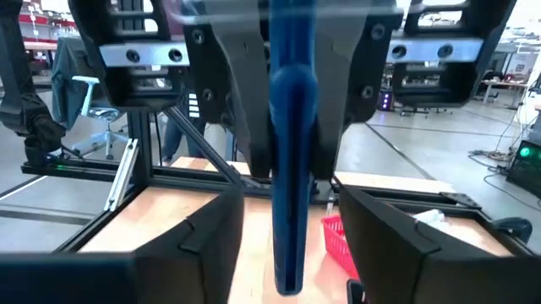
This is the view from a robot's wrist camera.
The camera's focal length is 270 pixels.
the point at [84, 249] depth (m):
0.41
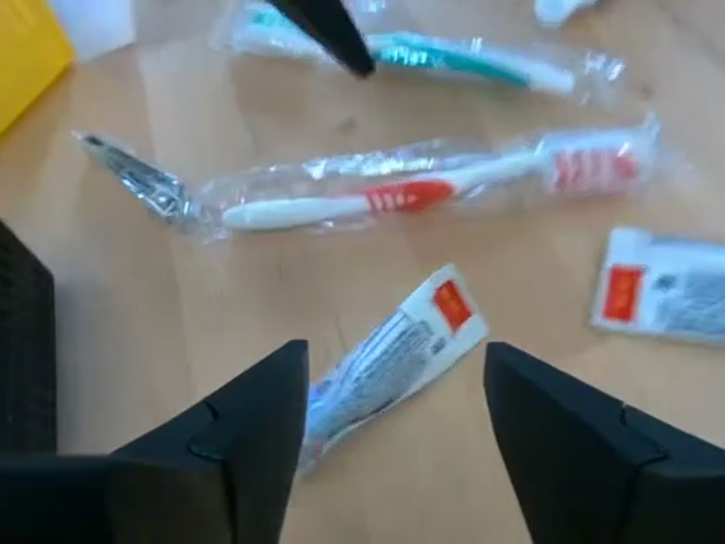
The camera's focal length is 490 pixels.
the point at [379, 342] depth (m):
0.15
